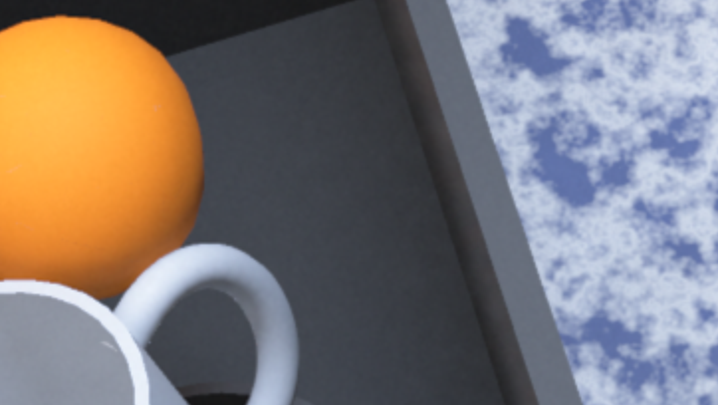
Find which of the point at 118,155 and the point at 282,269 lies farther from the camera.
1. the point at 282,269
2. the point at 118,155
1
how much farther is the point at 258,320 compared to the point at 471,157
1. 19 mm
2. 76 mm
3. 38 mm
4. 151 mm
2
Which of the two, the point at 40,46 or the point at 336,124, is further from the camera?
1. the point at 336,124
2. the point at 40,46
1
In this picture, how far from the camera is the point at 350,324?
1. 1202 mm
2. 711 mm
2
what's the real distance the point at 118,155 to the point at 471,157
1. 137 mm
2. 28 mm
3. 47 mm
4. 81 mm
4
